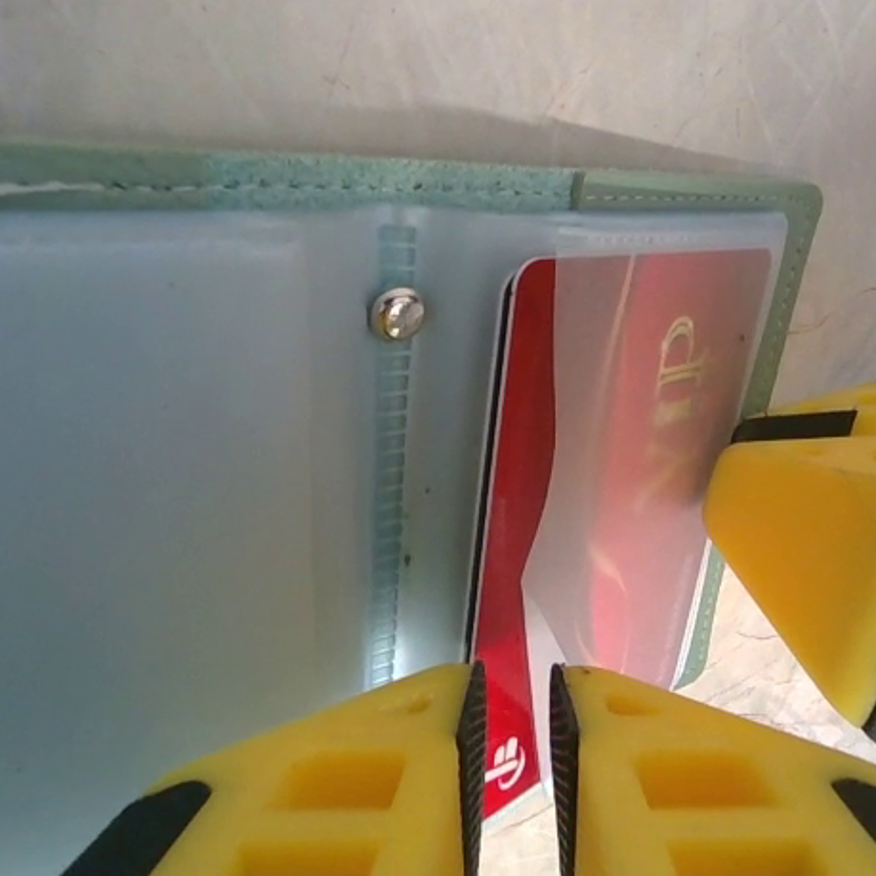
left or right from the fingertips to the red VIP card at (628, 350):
Right.
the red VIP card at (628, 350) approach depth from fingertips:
3.1 cm.
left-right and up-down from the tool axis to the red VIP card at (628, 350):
Right: 1.5 cm and up: 3.5 cm.
